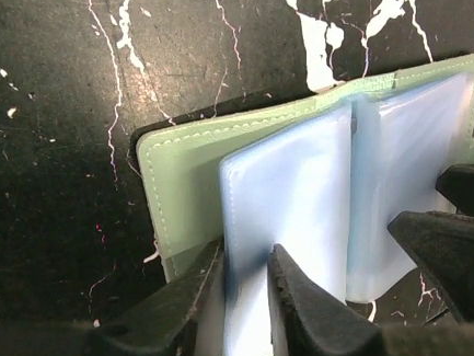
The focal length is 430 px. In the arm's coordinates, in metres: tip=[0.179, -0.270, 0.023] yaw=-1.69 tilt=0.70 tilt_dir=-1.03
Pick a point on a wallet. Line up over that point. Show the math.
Wallet: pixel (297, 173)
Going straight down, the gripper lands at: (246, 253)
Error right in the image ≈ 0.020 m
Error up in the image ≈ 0.026 m
Image right, in the arm's axes = (cos(yaw), sin(yaw)) = (cos(-1.69), sin(-1.69)) = (-0.119, -0.993)
Image up, in the arm's axes = (-sin(yaw), cos(yaw)) = (0.993, -0.119)
Move = error right · image right + error up · image up = 0.020 · (-0.119, -0.993) + 0.026 · (0.993, -0.119) = (0.023, -0.023) m
Target = tip + move = (0.179, -0.270) + (0.023, -0.023) = (0.202, -0.293) m
Distance to move = √(0.023² + (-0.023)²) = 0.033 m
Lined up before the move (within 0.02 m)? 0.033 ≥ 0.02, so no
